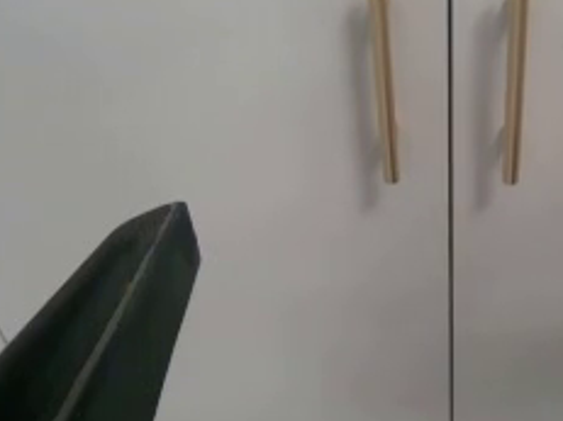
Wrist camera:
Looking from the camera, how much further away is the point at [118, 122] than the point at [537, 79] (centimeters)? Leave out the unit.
6.8
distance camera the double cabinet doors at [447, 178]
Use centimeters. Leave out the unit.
50.2
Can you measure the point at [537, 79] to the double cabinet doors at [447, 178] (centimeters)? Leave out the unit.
9.0
